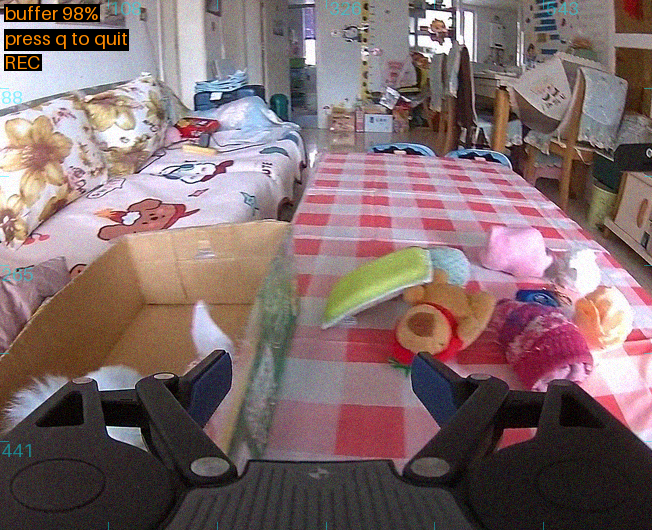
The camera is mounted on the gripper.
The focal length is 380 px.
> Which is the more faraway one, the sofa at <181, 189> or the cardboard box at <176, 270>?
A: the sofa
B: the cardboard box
A: the sofa
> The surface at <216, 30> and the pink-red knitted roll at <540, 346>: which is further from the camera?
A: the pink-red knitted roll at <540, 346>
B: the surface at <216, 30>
B: the surface at <216, 30>
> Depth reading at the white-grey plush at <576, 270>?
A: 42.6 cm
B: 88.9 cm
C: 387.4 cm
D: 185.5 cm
A: 42.6 cm
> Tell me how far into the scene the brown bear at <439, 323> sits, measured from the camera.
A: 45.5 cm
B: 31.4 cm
B: 31.4 cm
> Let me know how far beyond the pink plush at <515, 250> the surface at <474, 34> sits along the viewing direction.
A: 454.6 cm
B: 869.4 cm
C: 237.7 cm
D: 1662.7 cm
A: 454.6 cm
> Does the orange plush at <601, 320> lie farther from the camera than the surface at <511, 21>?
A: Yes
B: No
B: No
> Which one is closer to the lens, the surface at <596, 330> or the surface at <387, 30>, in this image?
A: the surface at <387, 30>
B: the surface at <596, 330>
B: the surface at <596, 330>
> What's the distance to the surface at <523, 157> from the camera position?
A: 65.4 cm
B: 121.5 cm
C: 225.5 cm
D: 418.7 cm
C: 225.5 cm
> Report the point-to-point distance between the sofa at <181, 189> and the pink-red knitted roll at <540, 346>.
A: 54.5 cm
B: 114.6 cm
B: 114.6 cm
